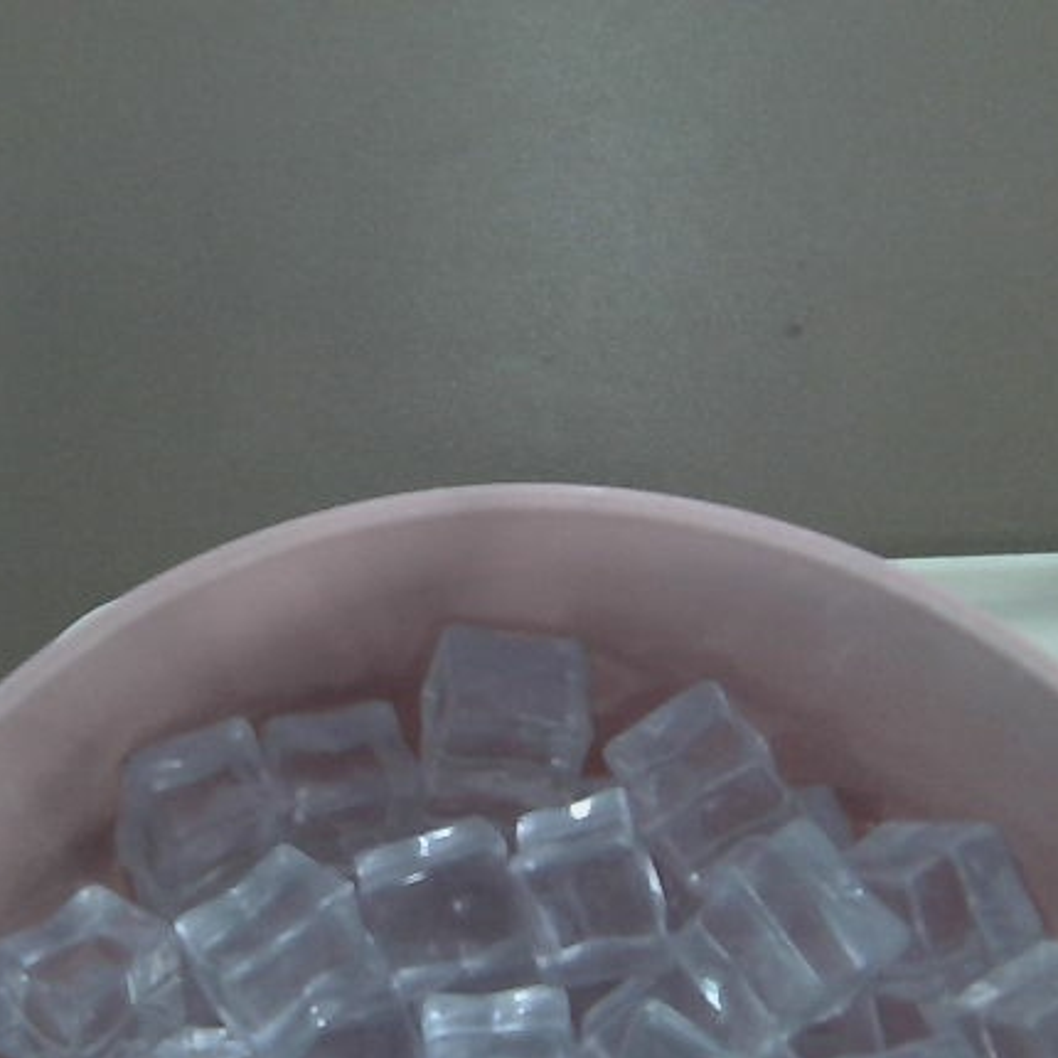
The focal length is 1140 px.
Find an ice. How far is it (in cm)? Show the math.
Position in the image: (202, 813)
Edges: (118, 853), (269, 775)
Size in the image = √((269 − 118)² + (853 − 775)²) = 170 px
Actual size ≈ 2.8 cm
Depth = focal length × actual size / size in the image = 1140 × 2.8 / 170 = 18.8 cm
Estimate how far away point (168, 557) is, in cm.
25.5
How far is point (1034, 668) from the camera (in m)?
0.142
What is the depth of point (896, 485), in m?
0.248
